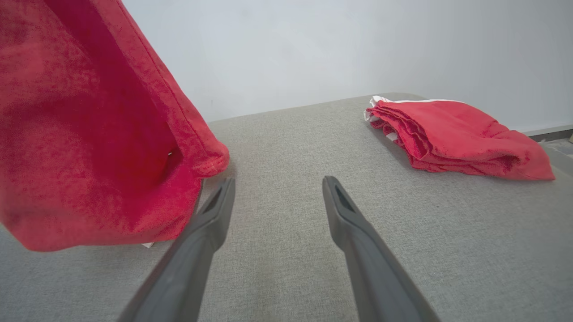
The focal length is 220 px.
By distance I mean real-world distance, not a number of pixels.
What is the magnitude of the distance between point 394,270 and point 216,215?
0.063 meters

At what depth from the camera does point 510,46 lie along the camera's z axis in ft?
1.889

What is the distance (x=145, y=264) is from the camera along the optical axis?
0.622 ft

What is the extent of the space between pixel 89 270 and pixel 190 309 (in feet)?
0.673

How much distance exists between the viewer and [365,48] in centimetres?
55.8

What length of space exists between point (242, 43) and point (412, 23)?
0.426m

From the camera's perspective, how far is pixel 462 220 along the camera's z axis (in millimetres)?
189

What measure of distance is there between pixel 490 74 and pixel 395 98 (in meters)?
0.430

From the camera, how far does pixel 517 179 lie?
0.712ft

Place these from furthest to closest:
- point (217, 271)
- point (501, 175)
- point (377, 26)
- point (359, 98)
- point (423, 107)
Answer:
point (377, 26), point (359, 98), point (423, 107), point (501, 175), point (217, 271)

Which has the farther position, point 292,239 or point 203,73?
point 203,73

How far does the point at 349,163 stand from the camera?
0.261 metres

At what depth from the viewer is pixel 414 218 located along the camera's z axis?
7.70 inches

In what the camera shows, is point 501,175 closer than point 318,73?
Yes

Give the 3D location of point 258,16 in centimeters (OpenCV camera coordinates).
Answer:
(-6.5, -37.4, 50.1)

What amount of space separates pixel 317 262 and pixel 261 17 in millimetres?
555

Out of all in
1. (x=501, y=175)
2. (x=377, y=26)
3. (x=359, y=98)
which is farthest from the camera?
(x=377, y=26)

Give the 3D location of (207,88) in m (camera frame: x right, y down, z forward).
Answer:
(-0.208, -0.237, 0.578)

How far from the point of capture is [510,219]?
0.605ft

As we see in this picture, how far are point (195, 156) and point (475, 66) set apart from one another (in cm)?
79.8

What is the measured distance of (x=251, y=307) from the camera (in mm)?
158

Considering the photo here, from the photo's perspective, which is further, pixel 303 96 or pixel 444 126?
pixel 303 96

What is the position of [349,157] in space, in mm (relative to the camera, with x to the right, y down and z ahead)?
(79, -25, 271)
